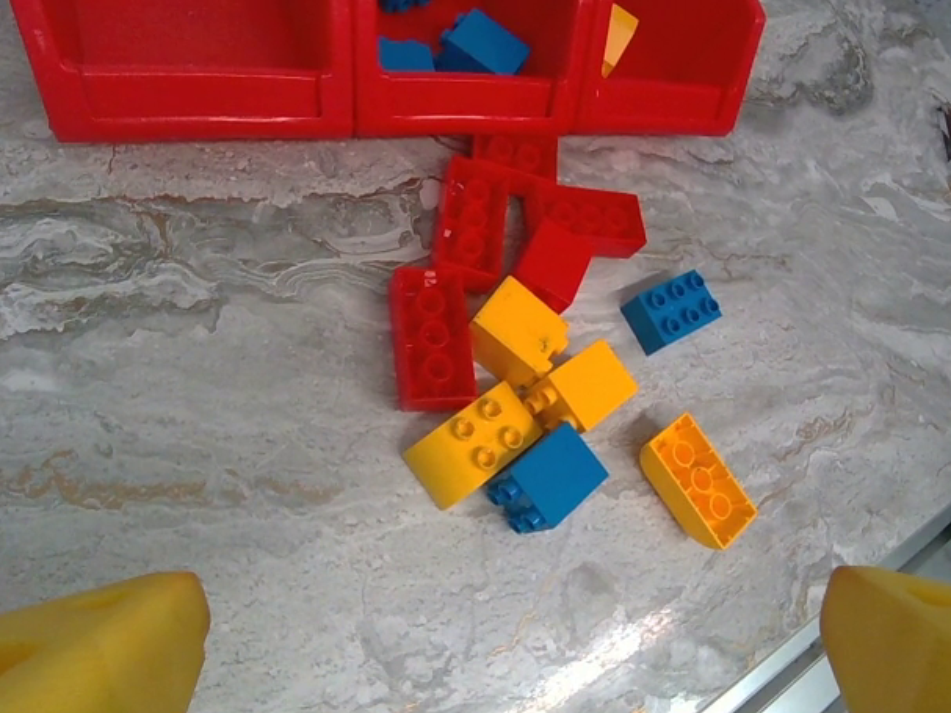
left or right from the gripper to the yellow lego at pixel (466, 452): Left.
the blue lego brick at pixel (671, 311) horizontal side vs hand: Right.
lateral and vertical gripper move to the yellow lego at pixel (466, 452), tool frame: Left 1.9 centimeters, down 7.6 centimeters.
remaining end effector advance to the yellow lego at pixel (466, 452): 16.0 centimeters.
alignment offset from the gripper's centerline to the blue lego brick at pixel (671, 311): Right 8.9 centimeters, down 4.3 centimeters.
